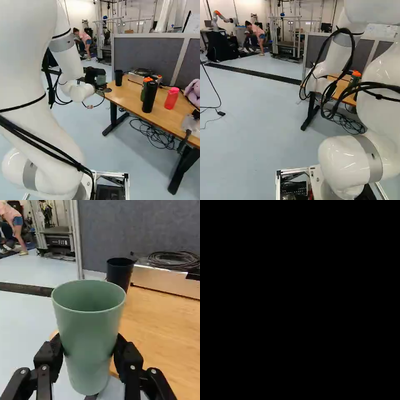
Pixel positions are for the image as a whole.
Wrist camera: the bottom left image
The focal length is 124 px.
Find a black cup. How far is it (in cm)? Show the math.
Location: (119, 276)
Edges: (107, 270), (130, 276)
Size in pixels = sqrt((130 - 107)^2 + (276 - 270)^2) = 24 px
True size: about 7.9 cm
Distance = focal length * true size / size in pixels = 124 * 7.9 / 24 = 40.8 cm
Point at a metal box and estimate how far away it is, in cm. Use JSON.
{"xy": [167, 283], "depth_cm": 51.4}
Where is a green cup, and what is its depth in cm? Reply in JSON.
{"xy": [89, 339], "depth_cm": 11.9}
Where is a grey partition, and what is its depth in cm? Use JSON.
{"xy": [152, 225], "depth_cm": 58.9}
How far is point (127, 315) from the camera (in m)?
0.451
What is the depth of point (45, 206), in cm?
568.1
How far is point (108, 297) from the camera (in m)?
0.158
